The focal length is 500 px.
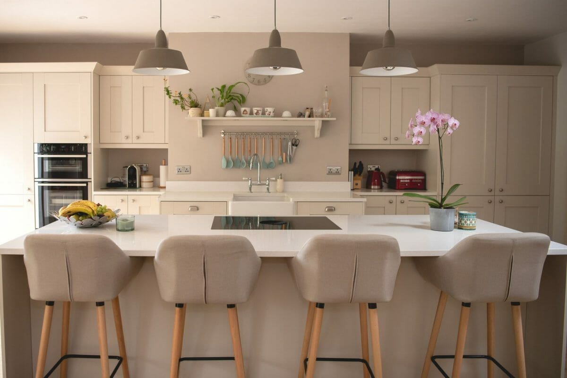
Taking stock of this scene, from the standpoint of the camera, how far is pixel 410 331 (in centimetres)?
248

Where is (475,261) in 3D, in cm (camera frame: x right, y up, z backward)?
(78, -29, -202)

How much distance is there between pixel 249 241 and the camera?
2.02m

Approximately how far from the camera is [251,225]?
2717 millimetres

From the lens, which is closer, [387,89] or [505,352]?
[505,352]

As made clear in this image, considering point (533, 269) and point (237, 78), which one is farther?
point (237, 78)

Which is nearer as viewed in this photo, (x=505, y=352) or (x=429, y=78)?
(x=505, y=352)

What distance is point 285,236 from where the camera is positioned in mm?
2389

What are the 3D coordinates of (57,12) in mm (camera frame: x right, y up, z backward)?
(-1843, 1442, -4055)

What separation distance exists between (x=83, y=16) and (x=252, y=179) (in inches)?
80.3

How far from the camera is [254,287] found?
2252mm

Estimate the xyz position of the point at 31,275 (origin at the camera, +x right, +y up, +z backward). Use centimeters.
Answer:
(-100, -34, -198)

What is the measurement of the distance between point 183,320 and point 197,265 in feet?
1.18

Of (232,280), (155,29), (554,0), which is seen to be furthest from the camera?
(155,29)

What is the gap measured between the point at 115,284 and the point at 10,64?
3.60 m

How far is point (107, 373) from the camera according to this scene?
6.81 ft

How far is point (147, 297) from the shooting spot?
2404 millimetres

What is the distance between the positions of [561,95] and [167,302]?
421cm

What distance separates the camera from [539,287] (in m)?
2.28

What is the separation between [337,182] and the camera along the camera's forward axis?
4.80 meters

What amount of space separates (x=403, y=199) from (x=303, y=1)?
2.04m

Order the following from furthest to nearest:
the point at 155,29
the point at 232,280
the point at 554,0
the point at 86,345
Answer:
the point at 155,29 > the point at 554,0 > the point at 86,345 > the point at 232,280

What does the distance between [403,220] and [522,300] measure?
3.19ft
